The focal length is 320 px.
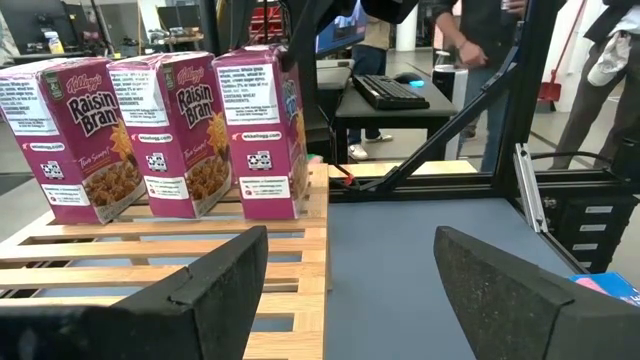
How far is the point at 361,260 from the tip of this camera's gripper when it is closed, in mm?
368

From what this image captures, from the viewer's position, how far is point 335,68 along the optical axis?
3.980 feet

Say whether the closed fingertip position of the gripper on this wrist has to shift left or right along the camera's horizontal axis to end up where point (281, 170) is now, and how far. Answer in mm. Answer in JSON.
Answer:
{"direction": "left", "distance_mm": 39}

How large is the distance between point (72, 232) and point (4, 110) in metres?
0.098

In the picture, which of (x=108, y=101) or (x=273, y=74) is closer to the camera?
(x=273, y=74)

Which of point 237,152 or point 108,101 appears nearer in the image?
point 237,152

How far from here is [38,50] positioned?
344.9 cm

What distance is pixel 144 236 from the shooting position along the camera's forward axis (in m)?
0.255

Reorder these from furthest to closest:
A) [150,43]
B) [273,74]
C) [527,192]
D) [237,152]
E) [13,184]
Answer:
[150,43] → [13,184] → [527,192] → [237,152] → [273,74]

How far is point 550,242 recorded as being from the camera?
0.475m

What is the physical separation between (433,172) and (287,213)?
0.524 metres

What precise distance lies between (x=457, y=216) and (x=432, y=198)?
0.065 m

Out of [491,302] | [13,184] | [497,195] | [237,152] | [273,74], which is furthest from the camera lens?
[13,184]

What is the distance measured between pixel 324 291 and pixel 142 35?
592.6 cm

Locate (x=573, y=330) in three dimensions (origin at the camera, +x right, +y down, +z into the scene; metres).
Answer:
(0.042, 0.025, 0.054)

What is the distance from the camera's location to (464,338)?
1.127 feet

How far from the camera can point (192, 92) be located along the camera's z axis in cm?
24.6

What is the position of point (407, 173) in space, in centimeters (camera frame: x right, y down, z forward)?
(15.3, -1.8, 58.5)

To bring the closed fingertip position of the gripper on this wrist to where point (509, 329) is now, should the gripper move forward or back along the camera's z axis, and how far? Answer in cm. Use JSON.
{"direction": "back", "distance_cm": 4.0}

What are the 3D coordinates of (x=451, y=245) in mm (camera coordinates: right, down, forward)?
(37, 18, 94)

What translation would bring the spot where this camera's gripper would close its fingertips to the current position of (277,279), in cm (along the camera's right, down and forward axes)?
(-3.8, 4.0, 9.0)

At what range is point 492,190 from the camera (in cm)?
59.5

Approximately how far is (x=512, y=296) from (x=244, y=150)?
7.27 inches

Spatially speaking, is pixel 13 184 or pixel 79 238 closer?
pixel 79 238

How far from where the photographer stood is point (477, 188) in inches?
23.68

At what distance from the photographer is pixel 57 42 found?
344.8 cm

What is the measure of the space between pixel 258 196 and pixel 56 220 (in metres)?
0.186
